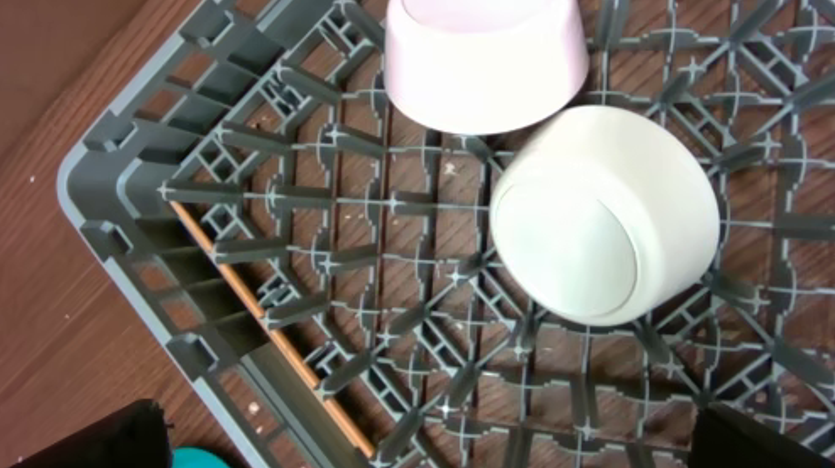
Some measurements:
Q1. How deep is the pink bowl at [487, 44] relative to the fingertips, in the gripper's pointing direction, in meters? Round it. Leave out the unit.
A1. 0.21

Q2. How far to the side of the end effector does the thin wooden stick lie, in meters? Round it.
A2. left: 0.15

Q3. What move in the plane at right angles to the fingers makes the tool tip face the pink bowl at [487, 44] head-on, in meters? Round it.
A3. right: 0.03 and up: 0.04

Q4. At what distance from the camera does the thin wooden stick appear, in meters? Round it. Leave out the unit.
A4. 0.40

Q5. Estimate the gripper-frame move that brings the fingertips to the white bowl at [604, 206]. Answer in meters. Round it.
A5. right: 0.08, down: 0.02 and forward: 0.16

